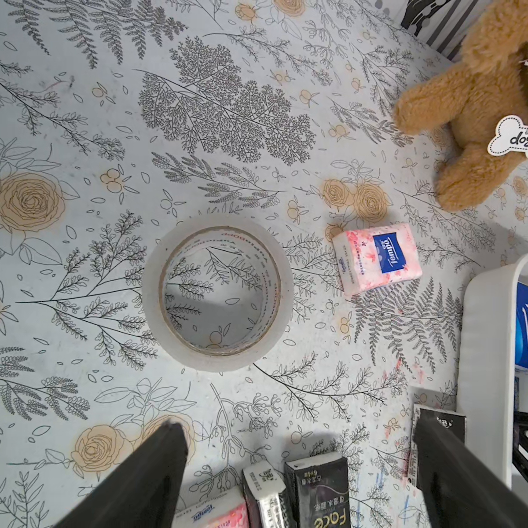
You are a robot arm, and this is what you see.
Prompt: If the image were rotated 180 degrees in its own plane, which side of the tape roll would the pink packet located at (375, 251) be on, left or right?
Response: left

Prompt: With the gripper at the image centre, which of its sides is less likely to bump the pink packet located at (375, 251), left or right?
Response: left

